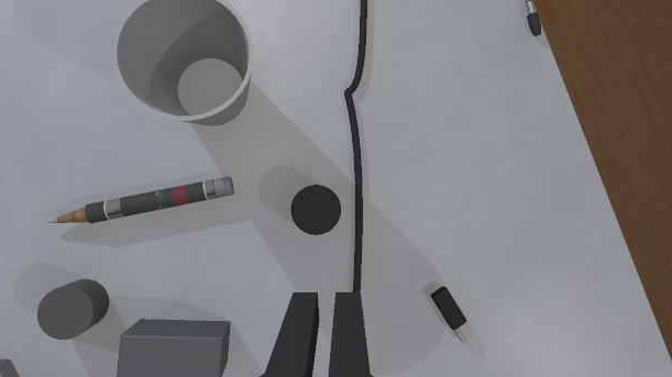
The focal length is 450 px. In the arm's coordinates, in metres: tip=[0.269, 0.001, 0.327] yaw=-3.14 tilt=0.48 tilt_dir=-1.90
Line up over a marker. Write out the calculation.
Marker: pixel (149, 201)
Where the gripper would land: (300, 228)
Offset right in the image ≈ -0.124 m
Offset up in the image ≈ 0.025 m
Image right, in the arm's axes = (cos(yaw), sin(yaw)) = (cos(-3.14), sin(-3.14)) = (-1.000, -0.002)
Image up, in the arm's axes = (-sin(yaw), cos(yaw)) = (0.002, -1.000)
Move = offset right × image right + offset up × image up = -0.124 × (-1.000, -0.002) + 0.025 × (0.002, -1.000) = (0.124, -0.025) m
New position = tip + move = (0.269, 0.001) + (0.124, -0.025) = (0.393, -0.024) m
Distance to move = √(0.124² + (-0.025)²) = 0.126 m
Lined up before moving (within 0.02 m)? 0.126 ≥ 0.02, so no
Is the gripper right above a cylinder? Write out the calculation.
Cylinder: pixel (316, 209)
Where the gripper would land: (300, 228)
Offset right in the image ≈ 0.012 m
Offset up in the image ≈ 0.018 m
Image right, in the arm's axes = (cos(yaw), sin(yaw)) = (cos(-3.14), sin(-3.14)) = (-1.000, -0.002)
Image up, in the arm's axes = (-sin(yaw), cos(yaw)) = (0.002, -1.000)
Move = offset right × image right + offset up × image up = 0.012 × (-1.000, -0.002) + 0.018 × (0.002, -1.000) = (-0.012, -0.018) m
New position = tip + move = (0.269, 0.001) + (-0.012, -0.018) = (0.257, -0.017) m
Distance to move = √((-0.012)² + (-0.018)²) = 0.022 m
Lined up (within 0.02 m)? 0.022 ≥ 0.02, so no
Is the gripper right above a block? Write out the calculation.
Block: pixel (174, 351)
Where the gripper would land: (300, 228)
Offset right in the image ≈ -0.094 m
Offset up in the image ≈ -0.085 m
Image right, in the arm's axes = (cos(yaw), sin(yaw)) = (cos(-3.14), sin(-3.14)) = (-1.000, -0.002)
Image up, in the arm's axes = (-sin(yaw), cos(yaw)) = (0.002, -1.000)
Move = offset right × image right + offset up × image up = -0.094 × (-1.000, -0.002) + (-0.085) × (0.002, -1.000) = (0.094, 0.085) m
New position = tip + move = (0.269, 0.001) + (0.094, 0.085) = (0.363, 0.086) m
Distance to move = √(0.094² + 0.085²) = 0.127 m
Lined up (within 0.02 m)? 0.127 ≥ 0.02, so no
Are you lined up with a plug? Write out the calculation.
Plug: pixel (452, 313)
Where the gripper would land: (300, 228)
Offset right in the image ≈ 0.134 m
Offset up in the image ≈ -0.076 m
Image right, in the arm's axes = (cos(yaw), sin(yaw)) = (cos(-3.14), sin(-3.14)) = (-1.000, -0.002)
Image up, in the arm's axes = (-sin(yaw), cos(yaw)) = (0.002, -1.000)
Move = offset right × image right + offset up × image up = 0.134 × (-1.000, -0.002) + (-0.076) × (0.002, -1.000) = (-0.134, 0.076) m
New position = tip + move = (0.269, 0.001) + (-0.134, 0.076) = (0.135, 0.077) m
Distance to move = √((-0.134)² + 0.076²) = 0.154 m
Lined up (within 0.02 m)? 0.154 ≥ 0.02, so no
